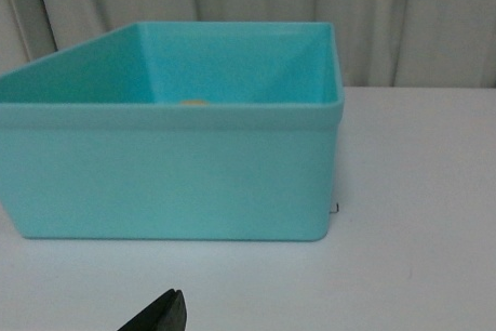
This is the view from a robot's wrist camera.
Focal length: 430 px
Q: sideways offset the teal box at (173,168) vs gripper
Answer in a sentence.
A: With respect to the gripper tips, the lateral displacement of the teal box at (173,168) is 0.103 m left.
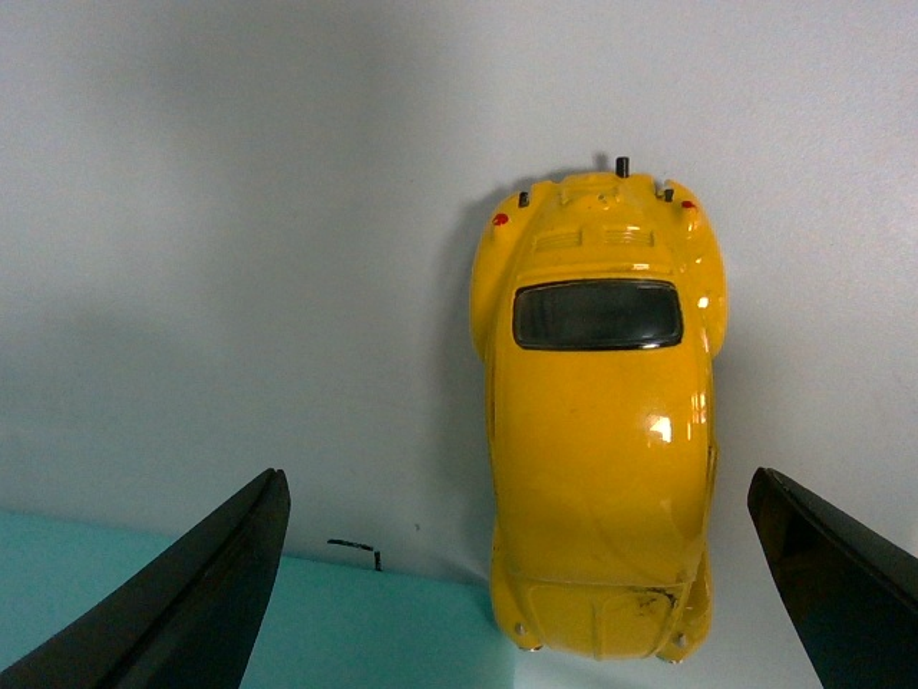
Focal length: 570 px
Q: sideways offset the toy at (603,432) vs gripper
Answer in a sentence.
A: With respect to the gripper tips, the lateral displacement of the toy at (603,432) is 0.012 m right.
